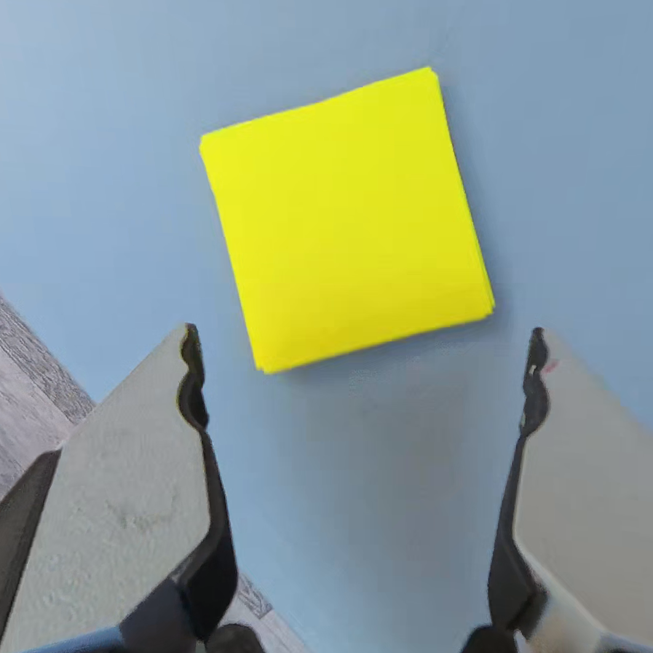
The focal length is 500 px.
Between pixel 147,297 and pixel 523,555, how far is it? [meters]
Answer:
About 0.157 meters
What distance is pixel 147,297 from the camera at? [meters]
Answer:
About 0.186 meters
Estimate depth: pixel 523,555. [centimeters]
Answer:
About 6.5 centimeters
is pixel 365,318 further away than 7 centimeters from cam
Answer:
Yes
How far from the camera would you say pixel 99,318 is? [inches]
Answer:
About 7.4 inches
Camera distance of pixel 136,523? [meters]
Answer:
About 0.074 meters
